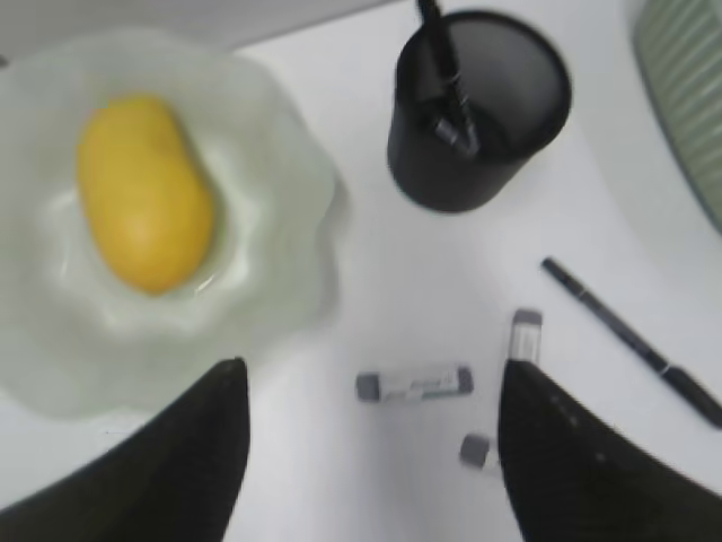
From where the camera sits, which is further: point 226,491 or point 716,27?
point 716,27

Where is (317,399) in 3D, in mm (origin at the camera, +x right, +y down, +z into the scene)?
(-25, 85, 319)

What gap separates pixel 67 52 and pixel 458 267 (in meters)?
0.245

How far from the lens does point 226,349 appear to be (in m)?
0.298

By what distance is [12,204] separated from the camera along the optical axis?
11.84 inches

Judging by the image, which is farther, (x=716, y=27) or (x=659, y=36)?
(x=659, y=36)

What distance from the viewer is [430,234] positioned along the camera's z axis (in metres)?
0.341

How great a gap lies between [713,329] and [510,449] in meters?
0.290

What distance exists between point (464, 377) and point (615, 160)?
0.557 feet

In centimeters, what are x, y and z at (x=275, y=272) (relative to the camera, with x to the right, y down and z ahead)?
(-4.7, 1.2, 30.9)

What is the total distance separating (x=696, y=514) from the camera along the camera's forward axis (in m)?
0.066

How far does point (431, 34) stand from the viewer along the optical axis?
258 mm

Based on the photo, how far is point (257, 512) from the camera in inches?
12.10

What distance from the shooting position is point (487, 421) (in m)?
0.321

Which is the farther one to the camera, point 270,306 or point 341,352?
point 341,352

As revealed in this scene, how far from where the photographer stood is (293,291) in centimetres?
28.8

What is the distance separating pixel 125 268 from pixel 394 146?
0.153 m
